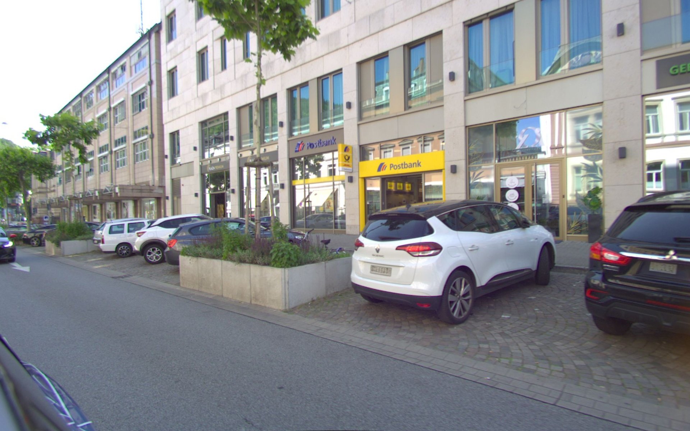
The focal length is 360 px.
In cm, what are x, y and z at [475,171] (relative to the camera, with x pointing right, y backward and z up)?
(487, -1283, 149)

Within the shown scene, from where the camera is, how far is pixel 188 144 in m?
27.1

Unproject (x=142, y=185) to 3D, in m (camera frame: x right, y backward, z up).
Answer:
(-18.10, -32.87, 2.52)

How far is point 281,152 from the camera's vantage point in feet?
64.5

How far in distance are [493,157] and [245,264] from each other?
9.59 meters

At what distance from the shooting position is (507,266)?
5.49 m

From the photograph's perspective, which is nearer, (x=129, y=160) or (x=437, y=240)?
(x=437, y=240)

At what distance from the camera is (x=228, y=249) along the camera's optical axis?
719cm

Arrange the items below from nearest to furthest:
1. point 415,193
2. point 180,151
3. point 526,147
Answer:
point 526,147
point 415,193
point 180,151

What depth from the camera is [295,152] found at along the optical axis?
62.4 ft

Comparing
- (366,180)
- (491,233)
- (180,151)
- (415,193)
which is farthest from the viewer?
(180,151)

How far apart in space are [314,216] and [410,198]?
6.76m

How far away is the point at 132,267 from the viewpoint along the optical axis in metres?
12.4

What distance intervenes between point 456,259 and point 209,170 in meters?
23.4

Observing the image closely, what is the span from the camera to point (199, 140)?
85.0ft

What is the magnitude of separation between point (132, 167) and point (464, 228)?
118 feet

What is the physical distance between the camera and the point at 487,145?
12556mm

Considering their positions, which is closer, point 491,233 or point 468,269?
point 468,269

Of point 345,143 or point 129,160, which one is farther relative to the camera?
point 129,160

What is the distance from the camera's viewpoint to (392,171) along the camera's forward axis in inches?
586

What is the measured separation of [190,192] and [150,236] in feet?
50.9

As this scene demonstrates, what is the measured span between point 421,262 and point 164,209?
3021cm

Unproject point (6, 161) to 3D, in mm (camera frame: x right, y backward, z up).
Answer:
(-24499, -26352, 3789)
